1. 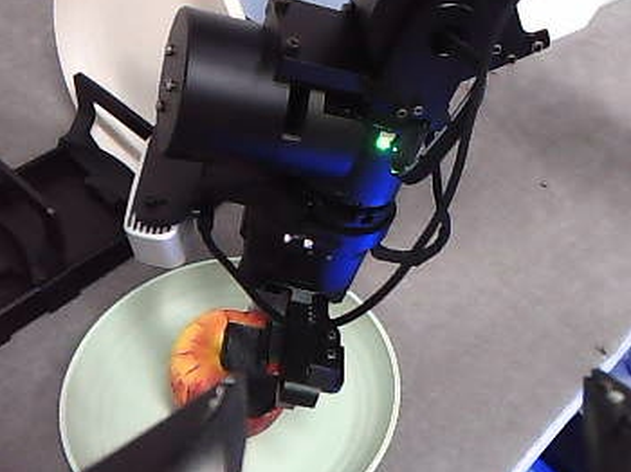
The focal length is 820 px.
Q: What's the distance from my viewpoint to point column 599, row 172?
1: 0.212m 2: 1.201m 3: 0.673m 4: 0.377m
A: 3
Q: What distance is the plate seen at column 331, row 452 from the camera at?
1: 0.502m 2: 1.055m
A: 1
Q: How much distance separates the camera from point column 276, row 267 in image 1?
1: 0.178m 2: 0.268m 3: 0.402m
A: 3
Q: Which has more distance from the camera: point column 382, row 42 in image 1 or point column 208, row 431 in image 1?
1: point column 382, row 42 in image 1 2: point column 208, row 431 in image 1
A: 1
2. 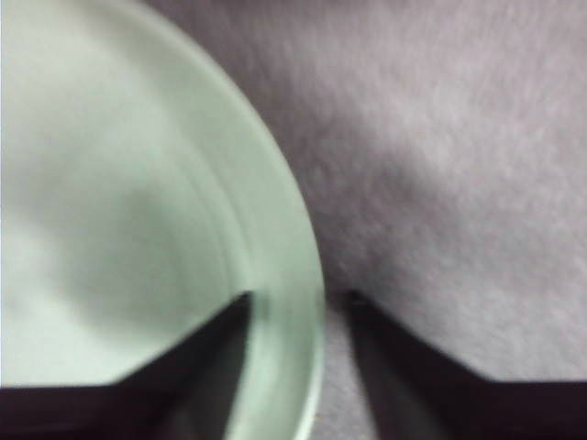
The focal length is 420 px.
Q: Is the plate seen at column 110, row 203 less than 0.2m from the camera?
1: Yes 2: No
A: 1
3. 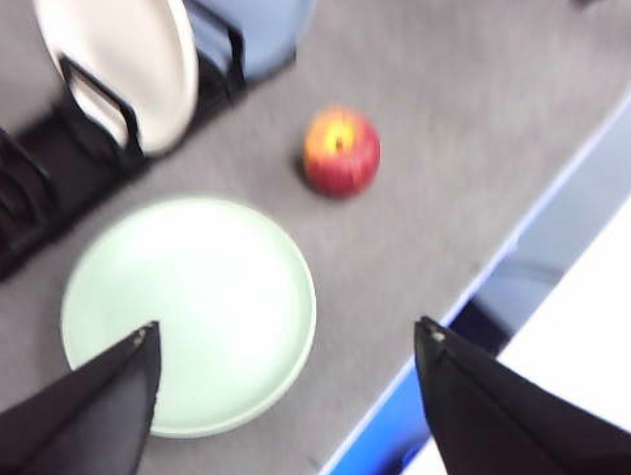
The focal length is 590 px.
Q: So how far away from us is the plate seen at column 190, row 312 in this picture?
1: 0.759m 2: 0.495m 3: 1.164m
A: 2
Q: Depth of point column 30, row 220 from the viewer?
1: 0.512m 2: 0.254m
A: 1
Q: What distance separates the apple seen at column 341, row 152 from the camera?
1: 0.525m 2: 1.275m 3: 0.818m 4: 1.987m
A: 1
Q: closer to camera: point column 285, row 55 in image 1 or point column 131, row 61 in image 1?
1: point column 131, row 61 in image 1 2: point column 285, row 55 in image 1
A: 2
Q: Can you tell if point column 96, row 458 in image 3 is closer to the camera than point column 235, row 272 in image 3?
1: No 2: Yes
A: 2
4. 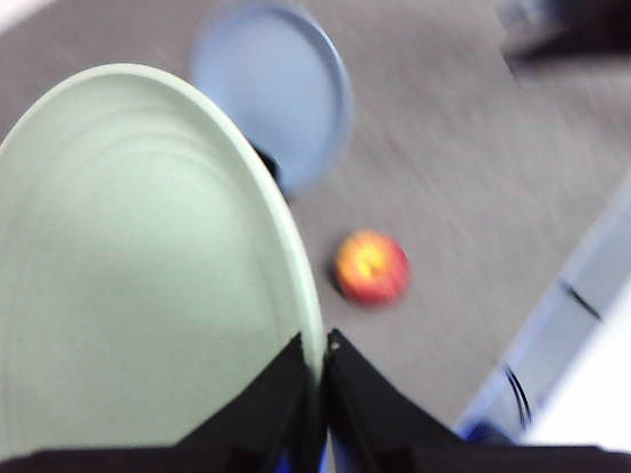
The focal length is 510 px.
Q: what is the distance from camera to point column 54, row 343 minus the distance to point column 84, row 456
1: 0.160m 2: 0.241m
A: 1
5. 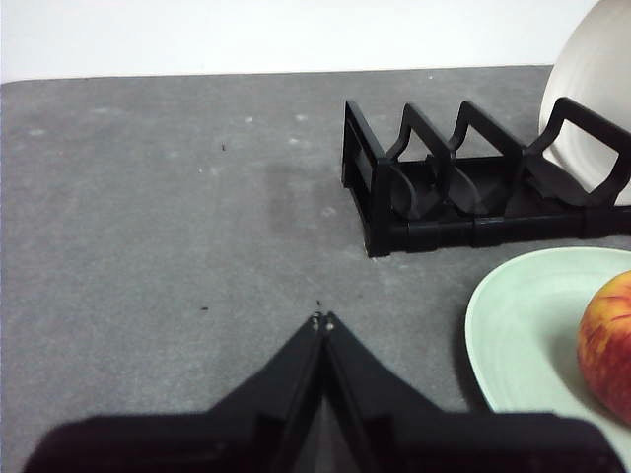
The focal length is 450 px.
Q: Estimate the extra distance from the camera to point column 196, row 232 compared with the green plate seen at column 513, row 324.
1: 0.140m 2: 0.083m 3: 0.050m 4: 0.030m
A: 2
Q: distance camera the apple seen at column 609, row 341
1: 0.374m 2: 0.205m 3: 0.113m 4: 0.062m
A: 2
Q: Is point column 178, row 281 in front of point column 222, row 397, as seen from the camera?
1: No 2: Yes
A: 1
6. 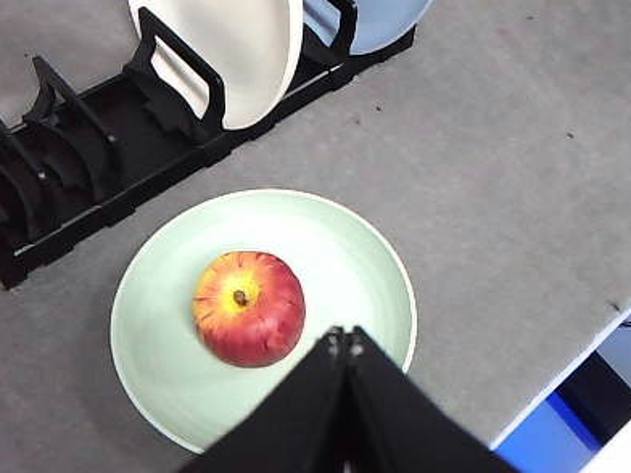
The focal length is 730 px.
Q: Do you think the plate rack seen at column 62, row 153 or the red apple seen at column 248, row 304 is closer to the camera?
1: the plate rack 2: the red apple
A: 2
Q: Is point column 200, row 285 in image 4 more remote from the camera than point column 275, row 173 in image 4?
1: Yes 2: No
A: 2
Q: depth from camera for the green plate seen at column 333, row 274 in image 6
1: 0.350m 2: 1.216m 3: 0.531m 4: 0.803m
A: 3
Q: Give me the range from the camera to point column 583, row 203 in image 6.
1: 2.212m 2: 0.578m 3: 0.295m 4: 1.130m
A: 2
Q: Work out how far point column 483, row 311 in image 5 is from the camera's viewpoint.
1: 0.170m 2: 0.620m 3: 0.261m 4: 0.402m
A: 3
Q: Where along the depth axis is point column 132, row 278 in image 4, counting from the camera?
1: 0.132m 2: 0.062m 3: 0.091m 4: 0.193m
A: 4
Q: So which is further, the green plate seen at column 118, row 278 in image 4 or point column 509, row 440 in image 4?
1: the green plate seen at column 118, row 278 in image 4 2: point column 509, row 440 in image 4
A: 2
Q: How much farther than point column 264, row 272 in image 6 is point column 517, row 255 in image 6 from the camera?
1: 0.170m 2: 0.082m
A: 2
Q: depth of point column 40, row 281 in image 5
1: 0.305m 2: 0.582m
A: 1
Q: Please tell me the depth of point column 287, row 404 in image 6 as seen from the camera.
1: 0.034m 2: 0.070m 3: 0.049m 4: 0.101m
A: 4
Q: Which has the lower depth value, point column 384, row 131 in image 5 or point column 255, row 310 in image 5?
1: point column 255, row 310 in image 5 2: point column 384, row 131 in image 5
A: 1
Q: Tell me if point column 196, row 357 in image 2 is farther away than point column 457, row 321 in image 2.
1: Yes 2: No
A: 2
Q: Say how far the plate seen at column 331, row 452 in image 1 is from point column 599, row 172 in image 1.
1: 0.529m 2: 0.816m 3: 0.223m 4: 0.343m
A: 4
